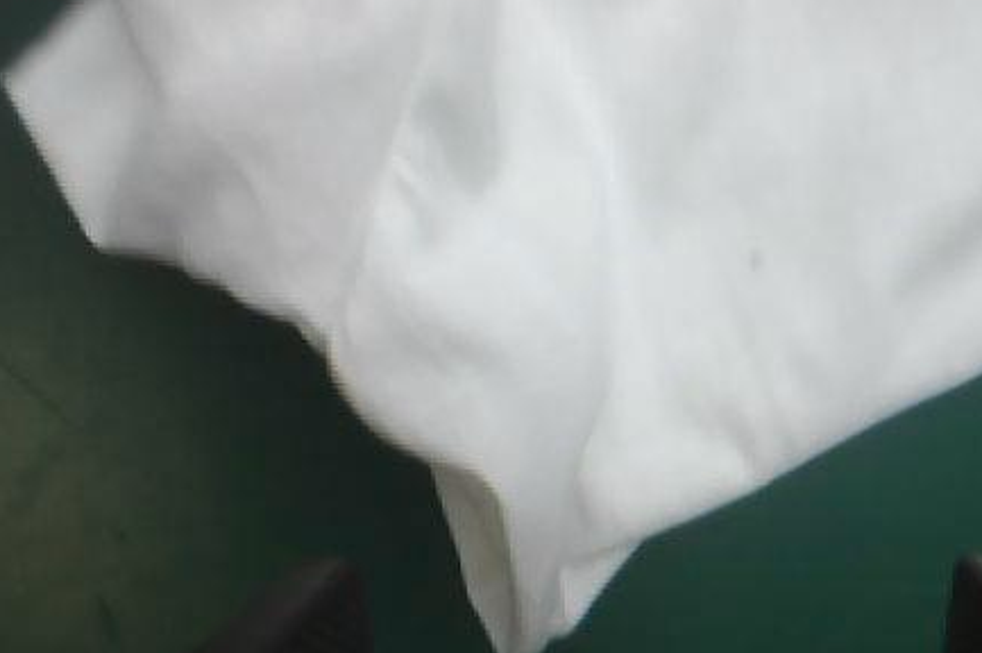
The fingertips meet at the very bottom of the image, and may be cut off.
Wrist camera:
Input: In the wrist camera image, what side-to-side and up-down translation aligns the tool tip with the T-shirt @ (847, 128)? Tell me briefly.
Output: I'd say 1.3 inches to the right and 1.4 inches up.
